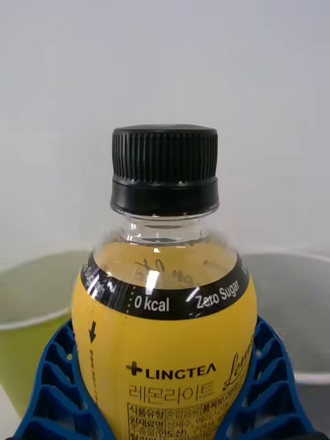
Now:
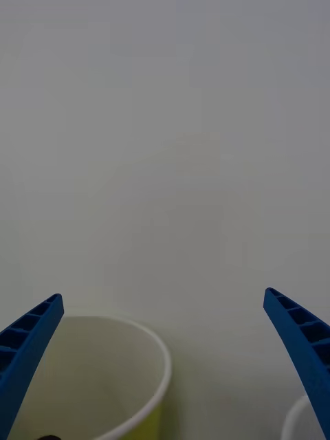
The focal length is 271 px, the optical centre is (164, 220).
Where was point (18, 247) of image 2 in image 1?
out of view
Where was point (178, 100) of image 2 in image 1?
[84, 59]
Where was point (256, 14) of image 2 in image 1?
out of view
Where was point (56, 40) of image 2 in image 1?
out of view
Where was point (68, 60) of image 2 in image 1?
out of view
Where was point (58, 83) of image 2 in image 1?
out of view
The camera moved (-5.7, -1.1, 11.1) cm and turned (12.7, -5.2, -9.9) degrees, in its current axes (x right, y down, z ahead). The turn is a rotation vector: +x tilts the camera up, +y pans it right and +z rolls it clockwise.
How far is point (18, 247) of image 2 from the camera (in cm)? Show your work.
In image 1: out of view, so can't triangulate
Depth ≈ 38.9 cm
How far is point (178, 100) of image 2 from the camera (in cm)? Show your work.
In image 1: (84, 59)
Lens distortion: small
With the camera's turn undone = (84, 59) rotated by (-12.7, 5.2, 9.9) degrees = (137, 126)
Parallax in x = 137 - 178 = -41 px
Pixels from centre = 137 - 164 = -27 px
Depth = (focal length * move right - pixels from centre * move ahead) / parallax = (271 * (-5.7) - (-27) * 11.1) / (-41) = (-1544.7 - (-299.7)) / (-41) = -1245 / (-41) = 30.4 cm
